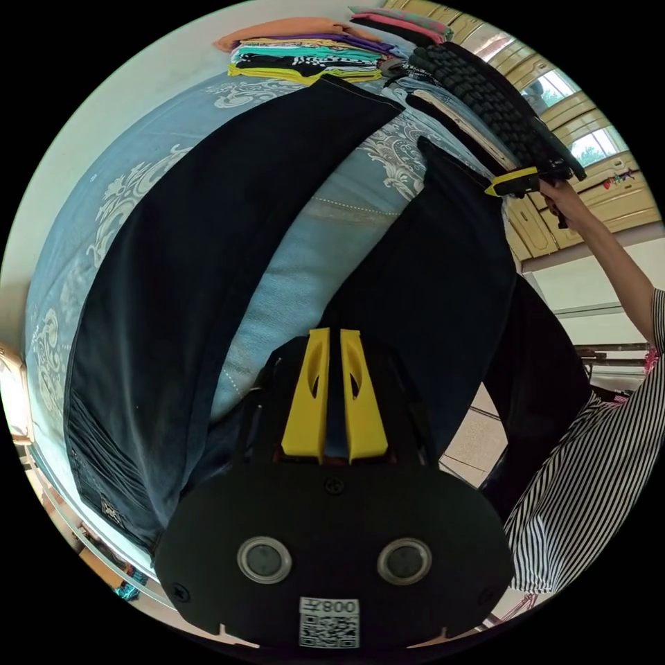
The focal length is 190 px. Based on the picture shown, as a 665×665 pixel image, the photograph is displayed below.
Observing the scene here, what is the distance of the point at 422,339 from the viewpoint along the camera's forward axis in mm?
236

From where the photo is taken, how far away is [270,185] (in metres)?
0.21

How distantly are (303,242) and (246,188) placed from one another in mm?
115

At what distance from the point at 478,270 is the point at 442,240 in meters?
0.09

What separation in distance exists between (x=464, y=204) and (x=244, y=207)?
37.8 centimetres

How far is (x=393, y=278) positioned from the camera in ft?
0.76

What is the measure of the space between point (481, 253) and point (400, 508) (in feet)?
1.28

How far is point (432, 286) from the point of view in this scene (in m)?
0.24

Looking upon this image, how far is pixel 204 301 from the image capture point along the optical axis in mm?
188

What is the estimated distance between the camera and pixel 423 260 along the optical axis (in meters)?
0.24

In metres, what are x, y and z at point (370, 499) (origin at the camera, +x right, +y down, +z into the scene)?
(0.010, 0.045, 0.043)

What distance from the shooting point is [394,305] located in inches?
9.05

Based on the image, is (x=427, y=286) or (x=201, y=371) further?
(x=427, y=286)

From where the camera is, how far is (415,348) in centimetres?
23.4

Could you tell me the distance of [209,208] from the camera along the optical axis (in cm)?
18.9

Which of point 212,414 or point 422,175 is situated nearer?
point 212,414

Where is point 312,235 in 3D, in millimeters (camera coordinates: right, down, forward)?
(-28, -130, 226)

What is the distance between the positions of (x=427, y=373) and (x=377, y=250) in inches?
6.78

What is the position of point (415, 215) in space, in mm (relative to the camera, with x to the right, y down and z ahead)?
(121, -184, 245)

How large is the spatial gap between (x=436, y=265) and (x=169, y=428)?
0.40m
